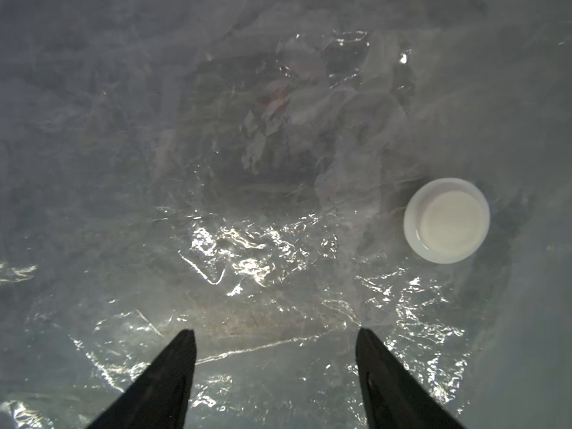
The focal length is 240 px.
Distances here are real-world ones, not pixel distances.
### Judging from the image, how far is point column 491, row 161 from point column 465, row 341? Roughly is fine.
0.13 m

### Check: point column 395, row 60 nearer than 0.3 m to camera?
yep

### How long would a straight line from point column 500, row 94 to point column 495, row 304 be? Roughly is fine.
0.14 m

### Quick one: depth of point column 491, row 161? Roughly is fine.
0.18 m

